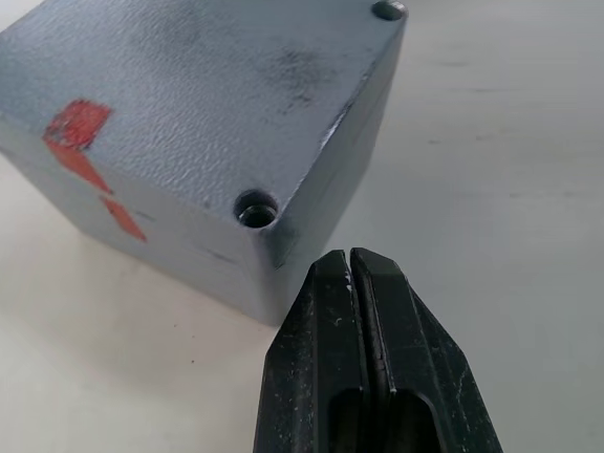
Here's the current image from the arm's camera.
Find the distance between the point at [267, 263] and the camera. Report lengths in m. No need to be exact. 0.07 metres
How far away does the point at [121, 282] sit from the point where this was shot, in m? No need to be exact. 0.12 metres
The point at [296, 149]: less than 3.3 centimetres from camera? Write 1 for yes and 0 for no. 0
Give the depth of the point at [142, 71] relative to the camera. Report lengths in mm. 83 millimetres
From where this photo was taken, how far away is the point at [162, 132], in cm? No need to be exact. 8 centimetres
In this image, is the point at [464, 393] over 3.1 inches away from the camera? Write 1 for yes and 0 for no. 0
